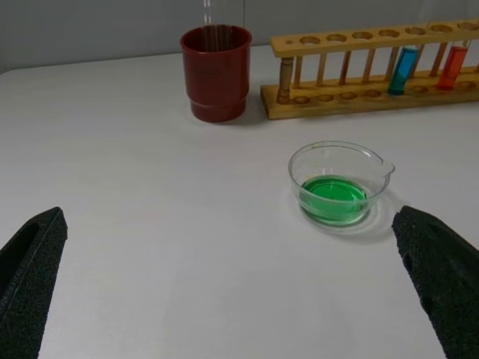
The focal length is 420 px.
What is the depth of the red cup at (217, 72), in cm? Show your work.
Actual size ≈ 11.3 cm
Edge pixels: (215, 26), (220, 121)
Size in pixels = √((220 - 215)² + (121 - 26)²) = 95 px
Distance = focal length × actual size / size in pixels = 420 × 11.3 / 95 = 50.0 cm
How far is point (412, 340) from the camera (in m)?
0.30
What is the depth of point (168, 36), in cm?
65.5
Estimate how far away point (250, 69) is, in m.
0.60
